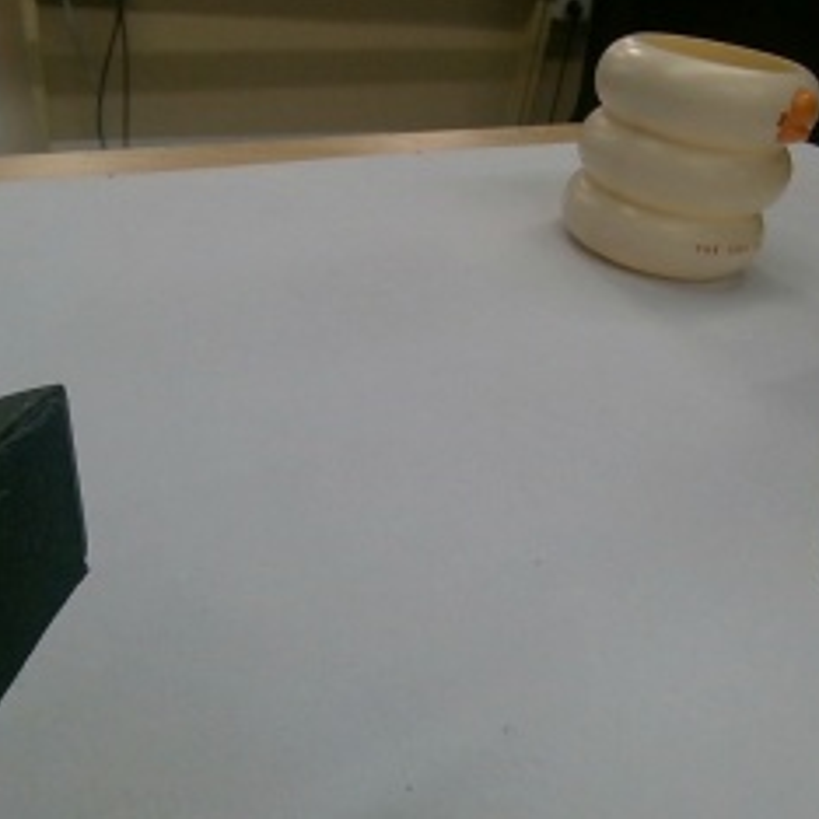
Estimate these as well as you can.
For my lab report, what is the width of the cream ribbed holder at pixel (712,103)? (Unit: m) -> 0.097 meters
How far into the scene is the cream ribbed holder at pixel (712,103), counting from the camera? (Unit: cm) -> 32.8 centimeters
